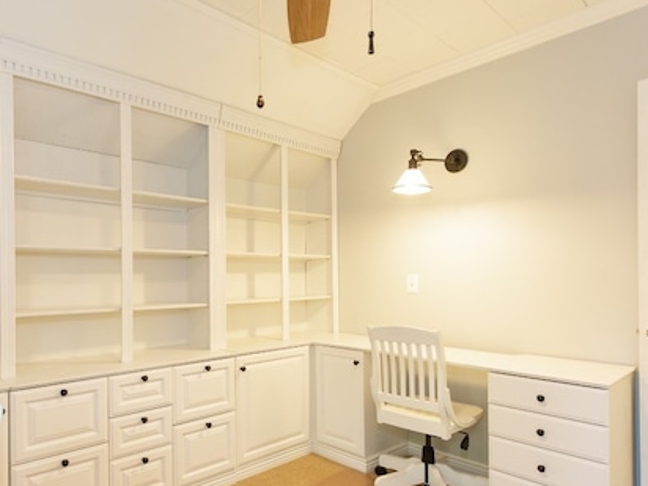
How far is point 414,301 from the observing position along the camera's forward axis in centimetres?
336

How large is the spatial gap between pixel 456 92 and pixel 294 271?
1762 mm

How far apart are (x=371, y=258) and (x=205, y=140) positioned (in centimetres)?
153

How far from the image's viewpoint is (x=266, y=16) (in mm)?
2571

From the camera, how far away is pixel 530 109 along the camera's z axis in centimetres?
298

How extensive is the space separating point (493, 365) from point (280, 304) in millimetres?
1669

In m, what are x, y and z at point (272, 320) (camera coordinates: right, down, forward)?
(-0.43, 0.63, 3.67)

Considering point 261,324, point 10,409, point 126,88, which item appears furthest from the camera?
point 261,324

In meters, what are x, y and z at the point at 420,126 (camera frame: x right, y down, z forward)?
(0.64, -0.80, 3.41)

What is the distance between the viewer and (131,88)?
2470mm

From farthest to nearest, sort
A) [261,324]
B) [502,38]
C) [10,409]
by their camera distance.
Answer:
[261,324] → [502,38] → [10,409]

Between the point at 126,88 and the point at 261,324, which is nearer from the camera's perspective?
the point at 126,88

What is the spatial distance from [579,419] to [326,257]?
203cm

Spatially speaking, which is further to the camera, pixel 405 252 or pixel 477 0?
pixel 405 252

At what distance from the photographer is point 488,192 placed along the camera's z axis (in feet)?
10.1

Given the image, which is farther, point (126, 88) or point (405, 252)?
point (405, 252)

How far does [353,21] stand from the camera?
2.69 metres

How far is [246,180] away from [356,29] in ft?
4.34

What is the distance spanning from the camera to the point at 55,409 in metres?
1.94

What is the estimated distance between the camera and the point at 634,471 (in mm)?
2473

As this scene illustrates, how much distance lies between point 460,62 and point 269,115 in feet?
4.14

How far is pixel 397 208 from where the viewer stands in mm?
3471

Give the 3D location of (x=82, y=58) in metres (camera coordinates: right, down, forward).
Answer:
(-1.24, -0.94, 2.25)
